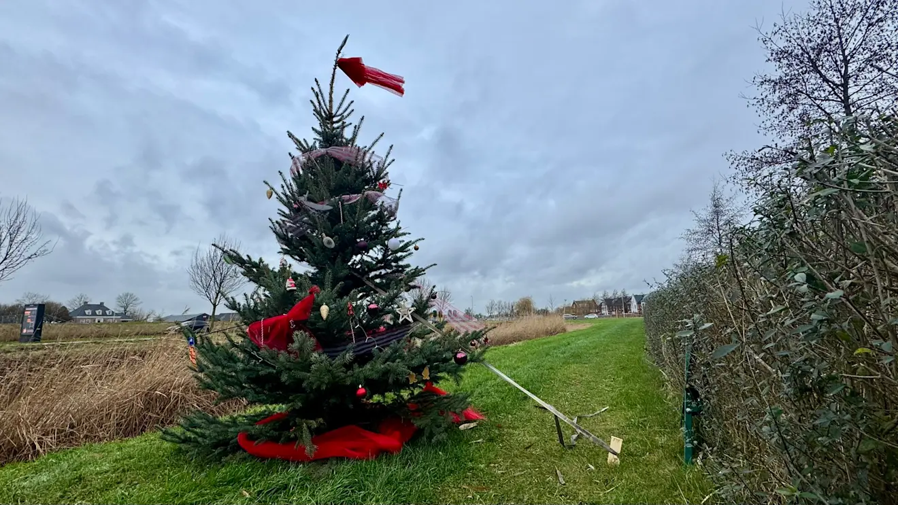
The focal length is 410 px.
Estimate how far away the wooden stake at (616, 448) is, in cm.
335.2
